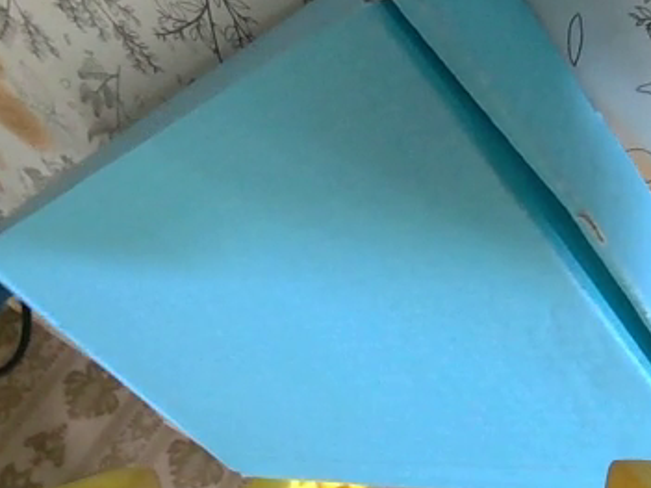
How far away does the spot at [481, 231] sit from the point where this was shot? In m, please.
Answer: 0.122
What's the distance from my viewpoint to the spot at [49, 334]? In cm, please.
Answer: 85.4
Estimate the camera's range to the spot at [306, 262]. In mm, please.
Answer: 154
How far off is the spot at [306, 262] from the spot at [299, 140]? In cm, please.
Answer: 3.4
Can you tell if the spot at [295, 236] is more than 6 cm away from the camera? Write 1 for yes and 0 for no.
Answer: 1
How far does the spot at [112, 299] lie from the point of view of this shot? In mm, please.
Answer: 216
